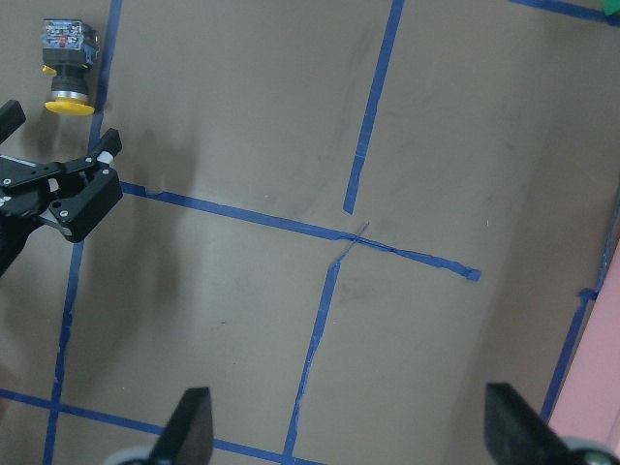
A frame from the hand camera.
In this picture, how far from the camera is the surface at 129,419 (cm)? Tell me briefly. Depth: 45.5 centimetres.
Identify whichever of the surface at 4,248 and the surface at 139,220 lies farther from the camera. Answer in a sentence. The surface at 139,220 is the more distant one.
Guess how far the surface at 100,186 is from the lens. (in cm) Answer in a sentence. It's about 33.6 centimetres away.
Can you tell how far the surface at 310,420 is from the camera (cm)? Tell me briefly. 44.9 centimetres, roughly.
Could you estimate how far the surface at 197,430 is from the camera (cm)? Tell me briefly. Close to 12.8 centimetres.
